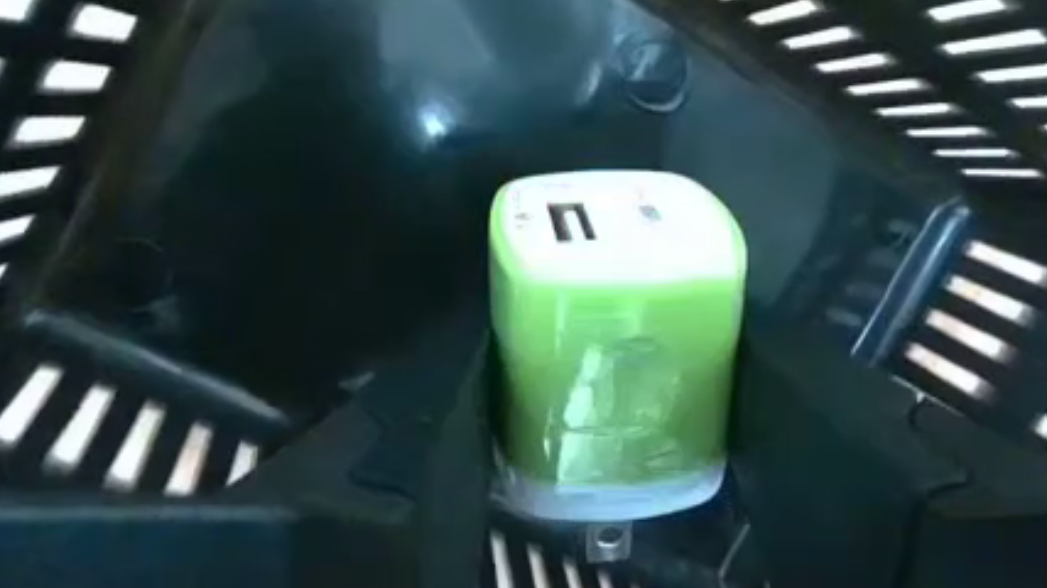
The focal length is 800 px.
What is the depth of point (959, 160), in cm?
12.9
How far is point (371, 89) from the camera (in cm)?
11.3
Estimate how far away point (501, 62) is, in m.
0.12
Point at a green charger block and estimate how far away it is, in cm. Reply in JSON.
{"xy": [614, 329], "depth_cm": 8.4}
